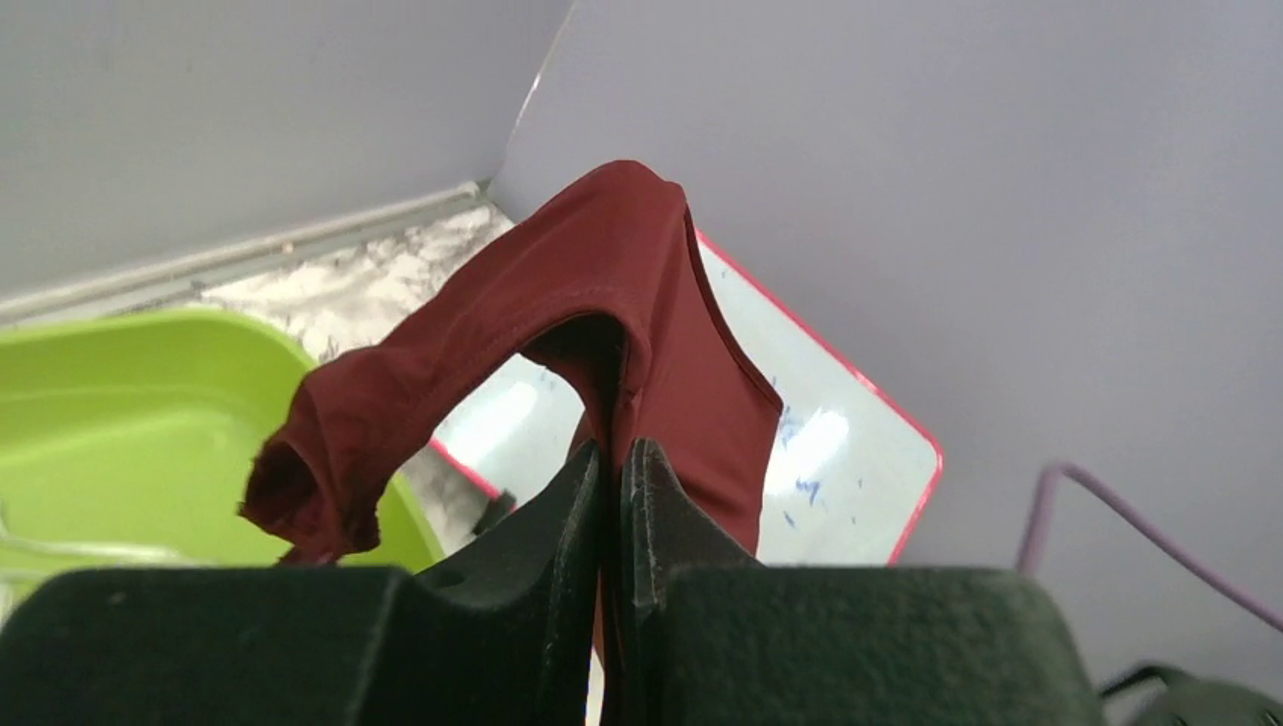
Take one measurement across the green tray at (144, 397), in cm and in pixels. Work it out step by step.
Actual span ≈ 13.7 cm
Opposite edges: (131, 542), (162, 312)
Span in the image = √((162 − 131)² + (542 − 312)²) = 232 px
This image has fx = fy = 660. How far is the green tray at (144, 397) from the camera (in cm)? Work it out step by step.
Distance from the camera = focal length × actual span / span in the image = 660 × 13.7 / 232 = 39.0 cm
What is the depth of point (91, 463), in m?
0.392
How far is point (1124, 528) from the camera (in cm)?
64.8
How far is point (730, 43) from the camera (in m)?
0.629
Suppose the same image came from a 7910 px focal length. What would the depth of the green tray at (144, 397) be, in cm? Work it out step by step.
Distance from the camera = focal length × actual span / span in the image = 7910 × 13.7 / 232 = 467.1 cm
